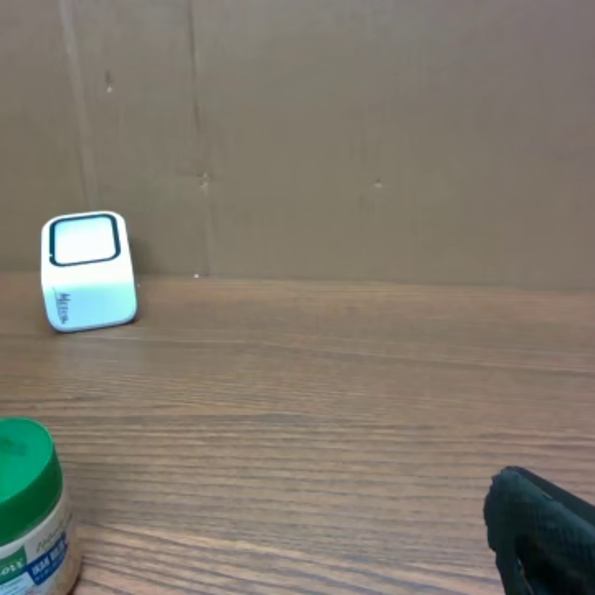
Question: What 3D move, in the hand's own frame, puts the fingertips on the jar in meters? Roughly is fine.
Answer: left: 0.10 meters, then down: 0.14 meters, then forward: 0.10 meters

